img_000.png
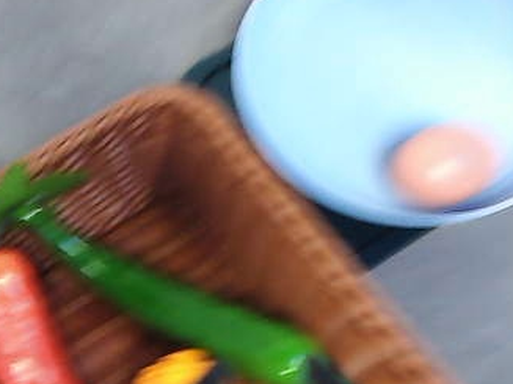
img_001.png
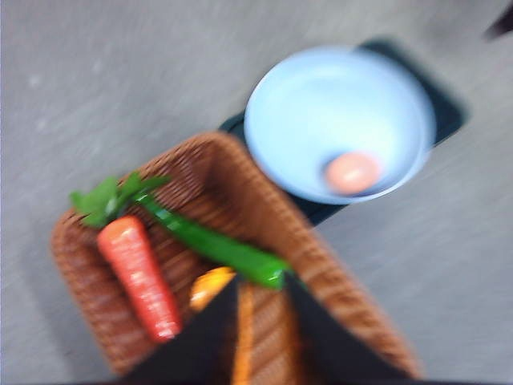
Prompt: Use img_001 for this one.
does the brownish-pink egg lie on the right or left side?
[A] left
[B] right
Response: B

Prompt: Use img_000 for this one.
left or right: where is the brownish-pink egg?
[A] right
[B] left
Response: A

